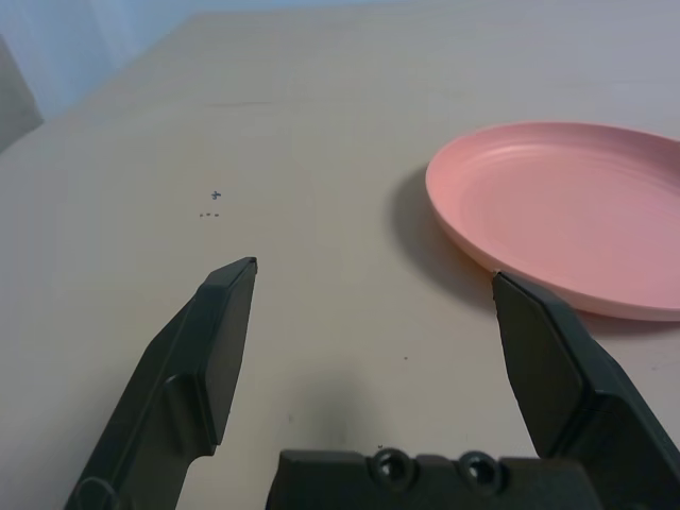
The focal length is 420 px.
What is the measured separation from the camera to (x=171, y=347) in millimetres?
84

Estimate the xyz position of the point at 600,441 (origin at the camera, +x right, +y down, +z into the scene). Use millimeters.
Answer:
(50, 35, 79)

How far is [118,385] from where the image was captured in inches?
7.94

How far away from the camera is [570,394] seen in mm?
83

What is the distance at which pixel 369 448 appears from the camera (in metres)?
0.167

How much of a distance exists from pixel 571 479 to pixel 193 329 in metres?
0.071

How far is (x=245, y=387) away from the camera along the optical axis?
7.64 inches

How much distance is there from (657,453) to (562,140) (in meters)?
0.287

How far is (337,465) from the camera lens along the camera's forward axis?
0.193 ft

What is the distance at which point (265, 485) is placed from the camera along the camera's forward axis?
16.0 cm

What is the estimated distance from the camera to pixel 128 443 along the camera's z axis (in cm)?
6.6

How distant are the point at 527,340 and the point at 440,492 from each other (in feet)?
0.191

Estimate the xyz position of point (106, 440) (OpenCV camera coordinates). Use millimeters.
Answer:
(-37, 29, 66)

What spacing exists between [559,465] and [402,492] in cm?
2.3

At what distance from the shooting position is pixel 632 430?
73 millimetres

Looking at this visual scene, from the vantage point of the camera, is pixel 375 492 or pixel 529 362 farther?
pixel 529 362

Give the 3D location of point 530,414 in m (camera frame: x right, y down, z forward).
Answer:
(0.045, 0.037, 0.098)

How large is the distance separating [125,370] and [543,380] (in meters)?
0.193
